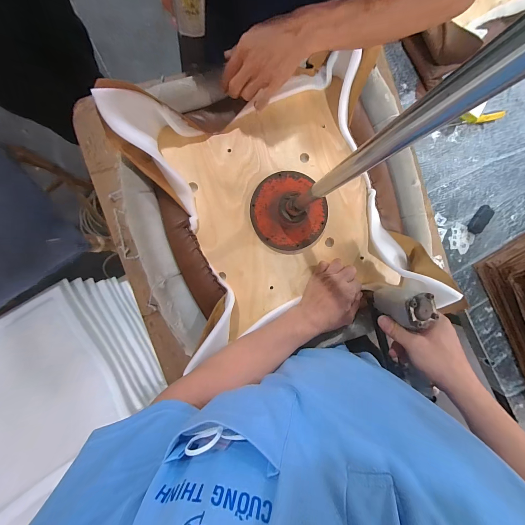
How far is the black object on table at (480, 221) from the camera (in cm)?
93.3
